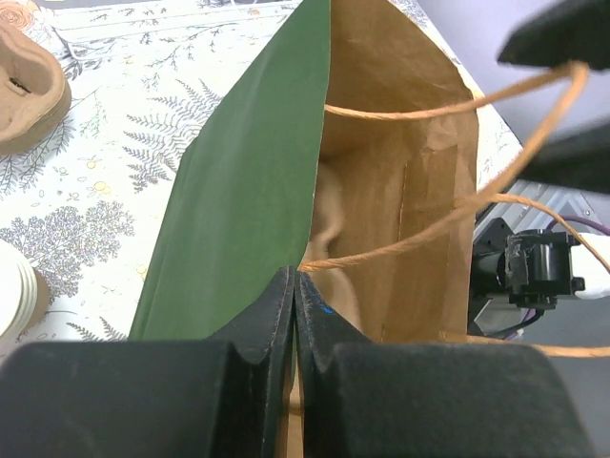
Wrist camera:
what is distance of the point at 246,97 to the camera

21.5 cm

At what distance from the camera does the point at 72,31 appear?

40.2 cm

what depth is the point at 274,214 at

16.2 cm

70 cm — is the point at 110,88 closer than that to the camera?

yep

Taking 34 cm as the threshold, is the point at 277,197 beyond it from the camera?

nope

